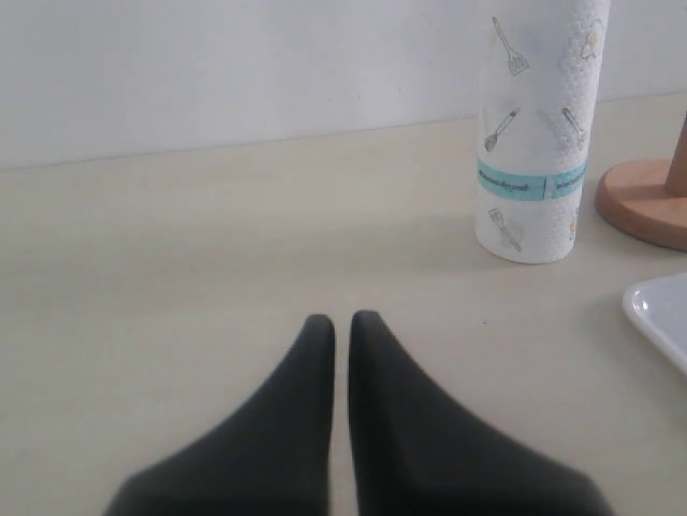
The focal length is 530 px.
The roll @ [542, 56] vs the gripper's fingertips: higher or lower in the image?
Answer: Higher
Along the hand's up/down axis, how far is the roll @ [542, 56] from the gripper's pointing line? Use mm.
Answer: Up 59 mm
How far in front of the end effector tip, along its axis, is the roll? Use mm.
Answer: 254 mm
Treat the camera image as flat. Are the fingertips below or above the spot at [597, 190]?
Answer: Below
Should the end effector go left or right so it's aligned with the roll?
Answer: Right
